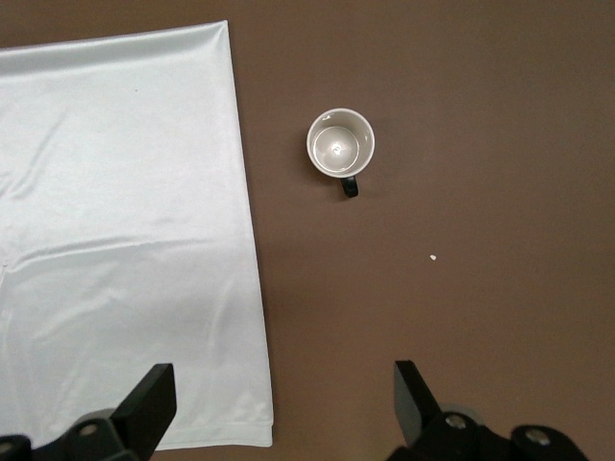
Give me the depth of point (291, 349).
About 25.2 inches.
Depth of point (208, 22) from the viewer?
About 22.7 inches.
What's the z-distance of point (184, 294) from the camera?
About 24.8 inches.
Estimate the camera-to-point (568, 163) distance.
About 23.4 inches.
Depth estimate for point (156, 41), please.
About 22.7 inches.
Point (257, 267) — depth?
About 24.5 inches.
